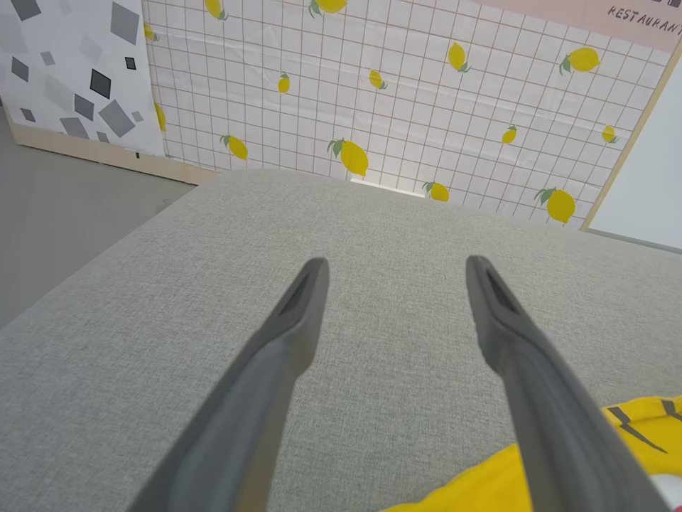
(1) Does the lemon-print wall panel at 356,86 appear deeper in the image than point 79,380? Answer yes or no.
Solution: yes
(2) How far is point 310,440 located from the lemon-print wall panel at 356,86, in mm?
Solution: 816 mm
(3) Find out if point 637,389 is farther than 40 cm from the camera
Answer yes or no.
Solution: no
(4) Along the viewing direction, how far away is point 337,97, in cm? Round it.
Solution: 85 cm
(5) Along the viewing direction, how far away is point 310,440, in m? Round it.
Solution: 0.19 m
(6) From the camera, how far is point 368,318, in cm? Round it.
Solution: 25 cm
